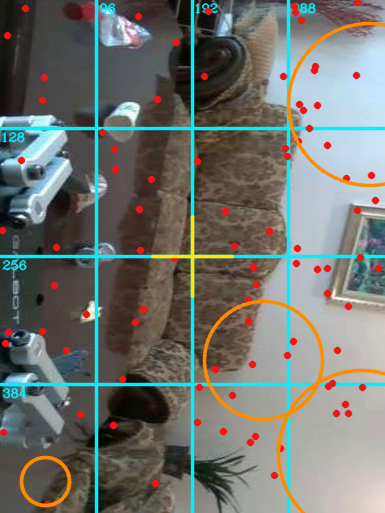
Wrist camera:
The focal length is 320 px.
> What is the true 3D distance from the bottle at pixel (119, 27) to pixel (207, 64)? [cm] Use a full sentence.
The bottle at pixel (119, 27) and pixel (207, 64) are 113 centimeters apart.
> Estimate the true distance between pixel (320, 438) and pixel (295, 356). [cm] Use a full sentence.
The estimated distance from pixel (295, 356) to pixel (320, 438) is 75 centimeters.
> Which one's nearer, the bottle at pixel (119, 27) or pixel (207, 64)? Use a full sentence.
Of the two, the bottle at pixel (119, 27) and pixel (207, 64), the one nearest the camera is the bottle at pixel (119, 27).
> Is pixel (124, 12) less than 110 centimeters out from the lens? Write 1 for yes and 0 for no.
1
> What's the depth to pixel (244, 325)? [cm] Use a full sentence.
From where the picture was taken, pixel (244, 325) is about 250 centimeters away.
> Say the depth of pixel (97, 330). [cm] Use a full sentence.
The depth of pixel (97, 330) is 113 centimeters.
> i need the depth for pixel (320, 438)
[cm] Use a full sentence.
Pixel (320, 438) appears at a camera distance of 281 centimeters.
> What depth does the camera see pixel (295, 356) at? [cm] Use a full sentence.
The distance between the lens and pixel (295, 356) is 276 centimeters.
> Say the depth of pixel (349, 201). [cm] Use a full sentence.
From the viewpoint of this photo, pixel (349, 201) is 261 centimeters away.
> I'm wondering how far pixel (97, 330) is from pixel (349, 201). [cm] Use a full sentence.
From pixel (349, 201) to pixel (97, 330) it is 203 centimeters.
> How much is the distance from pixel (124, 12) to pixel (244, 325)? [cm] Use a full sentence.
A string stretched from pixel (124, 12) to pixel (244, 325) would measure 208 centimeters.
